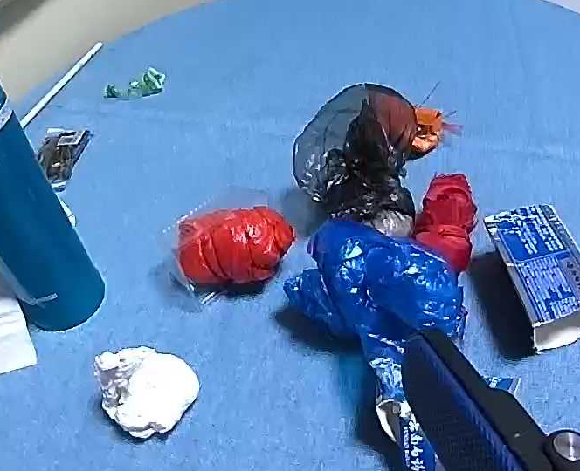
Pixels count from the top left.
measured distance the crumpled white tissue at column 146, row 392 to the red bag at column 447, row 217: 21.8 cm
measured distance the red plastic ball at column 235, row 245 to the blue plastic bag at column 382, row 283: 10.9 cm
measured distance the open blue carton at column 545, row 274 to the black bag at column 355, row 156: 15.6 cm
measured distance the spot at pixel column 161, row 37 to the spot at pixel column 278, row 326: 53.6 cm
